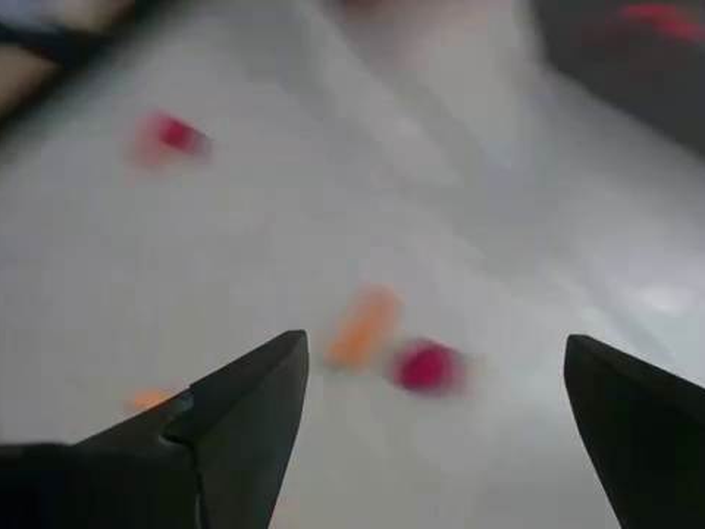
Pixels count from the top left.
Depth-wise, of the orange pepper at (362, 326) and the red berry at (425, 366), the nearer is the red berry.
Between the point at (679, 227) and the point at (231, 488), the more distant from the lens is the point at (679, 227).
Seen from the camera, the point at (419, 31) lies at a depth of 36.9 centimetres.
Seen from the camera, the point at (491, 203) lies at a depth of 29.4 centimetres.
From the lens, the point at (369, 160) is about 34.6 centimetres away.
